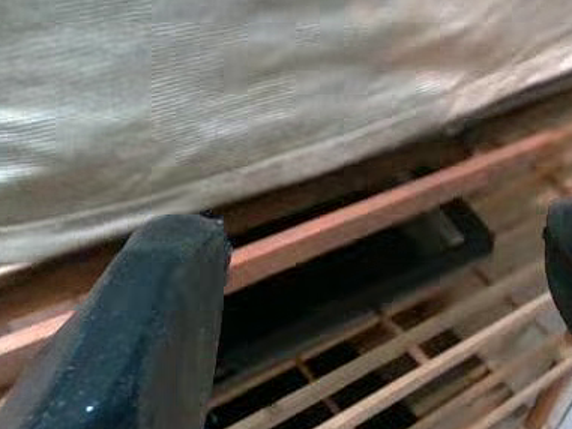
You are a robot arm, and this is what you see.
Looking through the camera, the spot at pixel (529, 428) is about 78.5 cm away.
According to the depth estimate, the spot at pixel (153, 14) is 18.7 cm from the camera.
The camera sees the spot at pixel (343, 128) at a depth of 24.9 cm.
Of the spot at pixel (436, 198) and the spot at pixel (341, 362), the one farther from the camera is the spot at pixel (341, 362).
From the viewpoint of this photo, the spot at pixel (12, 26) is 17.5 cm away.
